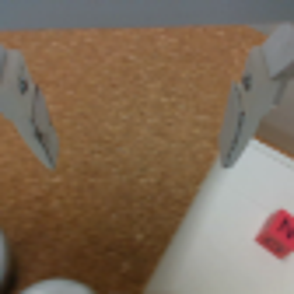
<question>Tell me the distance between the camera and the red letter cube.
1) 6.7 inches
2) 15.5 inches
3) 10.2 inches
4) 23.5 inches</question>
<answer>2</answer>
